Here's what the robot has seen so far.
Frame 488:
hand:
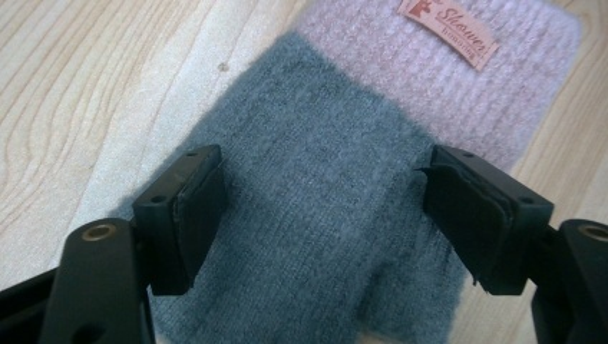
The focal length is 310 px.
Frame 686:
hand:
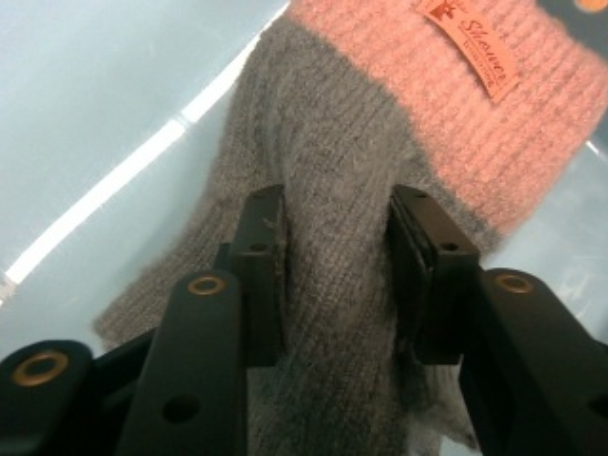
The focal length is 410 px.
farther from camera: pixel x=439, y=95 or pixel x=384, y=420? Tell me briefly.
That would be pixel x=439, y=95.
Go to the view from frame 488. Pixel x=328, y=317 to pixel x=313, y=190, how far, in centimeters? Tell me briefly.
About 3.9 centimetres, straight-line.
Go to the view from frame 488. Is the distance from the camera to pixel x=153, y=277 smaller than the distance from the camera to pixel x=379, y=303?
yes
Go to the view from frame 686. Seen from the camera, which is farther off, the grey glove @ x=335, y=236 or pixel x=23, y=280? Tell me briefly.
Probably pixel x=23, y=280.
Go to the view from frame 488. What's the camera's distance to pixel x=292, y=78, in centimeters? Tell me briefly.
The depth is 10.7 centimetres.
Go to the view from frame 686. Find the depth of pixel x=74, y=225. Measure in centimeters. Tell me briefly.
That's 13.2 centimetres.
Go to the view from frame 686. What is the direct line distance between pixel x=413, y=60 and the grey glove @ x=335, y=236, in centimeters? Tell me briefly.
I'd say 6.5 centimetres.
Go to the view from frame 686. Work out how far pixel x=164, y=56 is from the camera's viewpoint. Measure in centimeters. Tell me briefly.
I'd estimate 13.9 centimetres.
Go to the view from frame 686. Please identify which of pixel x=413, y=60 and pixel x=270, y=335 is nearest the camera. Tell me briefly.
Pixel x=270, y=335, I think.
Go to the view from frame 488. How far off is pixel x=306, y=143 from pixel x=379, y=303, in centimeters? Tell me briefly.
About 5.4 centimetres, straight-line.
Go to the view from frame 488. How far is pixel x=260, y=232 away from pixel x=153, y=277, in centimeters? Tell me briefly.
Estimated: 3.5 centimetres.
